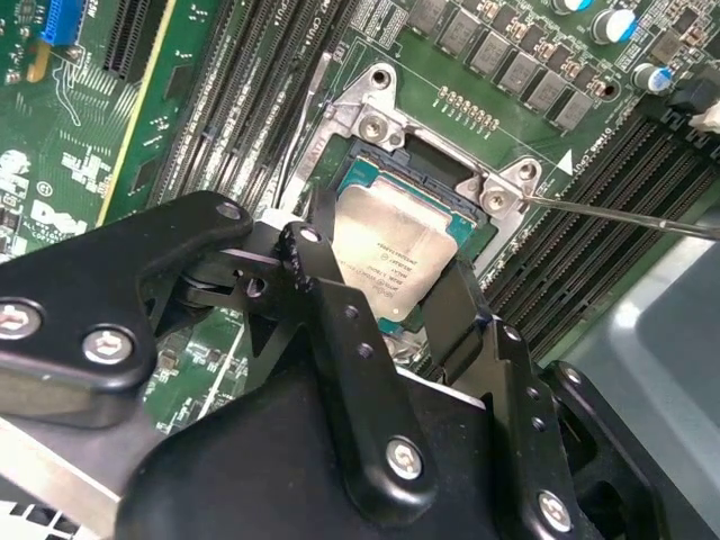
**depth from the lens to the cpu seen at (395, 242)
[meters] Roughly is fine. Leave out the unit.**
0.14

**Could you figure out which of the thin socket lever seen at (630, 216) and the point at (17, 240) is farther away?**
point at (17, 240)

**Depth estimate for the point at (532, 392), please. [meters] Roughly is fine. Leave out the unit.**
0.10

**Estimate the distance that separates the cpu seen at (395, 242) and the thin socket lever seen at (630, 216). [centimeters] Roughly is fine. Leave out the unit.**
7

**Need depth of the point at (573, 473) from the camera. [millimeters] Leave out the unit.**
99

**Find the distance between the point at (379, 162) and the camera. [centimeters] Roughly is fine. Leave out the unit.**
14

